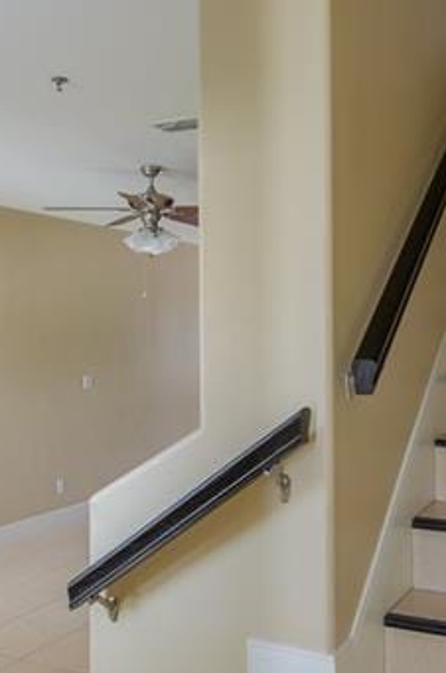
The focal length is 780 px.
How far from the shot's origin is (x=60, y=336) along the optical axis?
633 centimetres

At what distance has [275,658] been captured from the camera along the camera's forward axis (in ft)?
5.28

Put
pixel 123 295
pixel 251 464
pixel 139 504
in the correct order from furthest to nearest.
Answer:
pixel 123 295 > pixel 139 504 > pixel 251 464

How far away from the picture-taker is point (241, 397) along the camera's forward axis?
5.35 feet

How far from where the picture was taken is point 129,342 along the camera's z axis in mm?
7095

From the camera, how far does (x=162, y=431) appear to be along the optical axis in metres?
7.61

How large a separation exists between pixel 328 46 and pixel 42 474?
5225 mm

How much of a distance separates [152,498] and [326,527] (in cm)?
43

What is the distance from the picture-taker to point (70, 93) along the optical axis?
136 inches

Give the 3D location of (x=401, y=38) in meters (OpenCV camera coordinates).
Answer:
(0.46, -0.77, 1.98)

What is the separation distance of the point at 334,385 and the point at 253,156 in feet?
1.65

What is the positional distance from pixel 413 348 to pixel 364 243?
0.46 meters

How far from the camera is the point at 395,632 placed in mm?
1753

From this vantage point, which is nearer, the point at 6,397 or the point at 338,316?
the point at 338,316

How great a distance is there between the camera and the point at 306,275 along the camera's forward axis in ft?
5.08

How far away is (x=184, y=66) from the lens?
10.2ft

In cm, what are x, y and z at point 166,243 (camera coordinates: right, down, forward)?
(-30, -52, 433)

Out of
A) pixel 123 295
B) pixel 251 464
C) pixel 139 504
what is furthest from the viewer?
pixel 123 295

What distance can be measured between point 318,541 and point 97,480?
5455 millimetres

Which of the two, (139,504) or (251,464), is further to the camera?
(139,504)

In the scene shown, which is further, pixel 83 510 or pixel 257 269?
pixel 83 510

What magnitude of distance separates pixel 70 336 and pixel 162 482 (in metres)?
4.81

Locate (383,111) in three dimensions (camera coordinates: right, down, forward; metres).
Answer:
(0.39, -0.54, 1.85)
